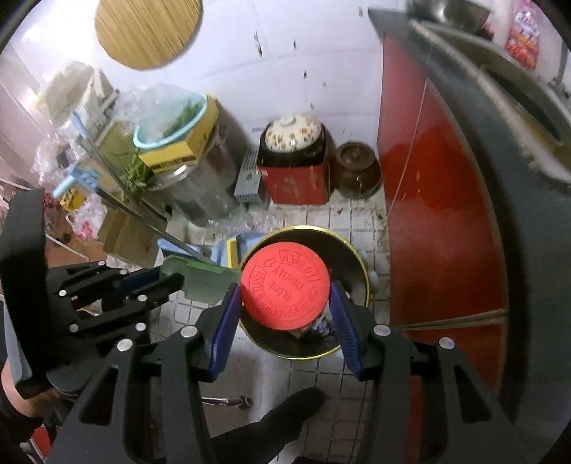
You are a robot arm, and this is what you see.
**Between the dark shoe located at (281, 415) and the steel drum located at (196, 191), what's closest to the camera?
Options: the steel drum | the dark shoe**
the dark shoe

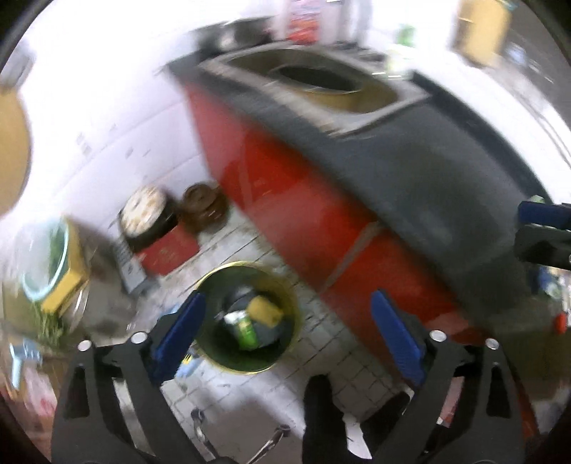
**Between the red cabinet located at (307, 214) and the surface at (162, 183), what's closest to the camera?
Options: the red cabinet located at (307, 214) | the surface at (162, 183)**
the red cabinet located at (307, 214)

